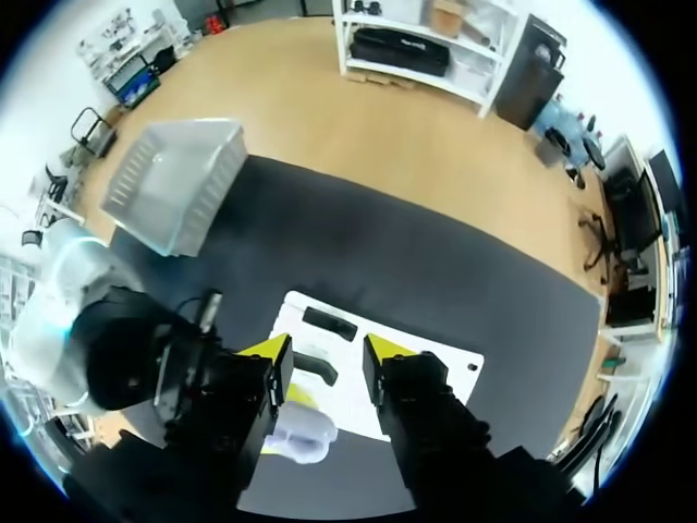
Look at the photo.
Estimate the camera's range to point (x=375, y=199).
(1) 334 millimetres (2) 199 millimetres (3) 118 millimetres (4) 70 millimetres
1
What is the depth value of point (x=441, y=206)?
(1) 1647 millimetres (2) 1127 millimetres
2
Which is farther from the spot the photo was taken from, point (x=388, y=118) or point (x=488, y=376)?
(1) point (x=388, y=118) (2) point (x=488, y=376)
1
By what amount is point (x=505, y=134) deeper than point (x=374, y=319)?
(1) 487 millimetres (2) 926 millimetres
2
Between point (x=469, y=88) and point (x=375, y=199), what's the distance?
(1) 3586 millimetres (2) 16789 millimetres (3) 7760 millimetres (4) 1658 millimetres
4
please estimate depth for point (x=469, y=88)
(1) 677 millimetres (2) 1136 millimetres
2
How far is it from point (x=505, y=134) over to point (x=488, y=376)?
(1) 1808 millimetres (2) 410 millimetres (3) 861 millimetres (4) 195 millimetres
1
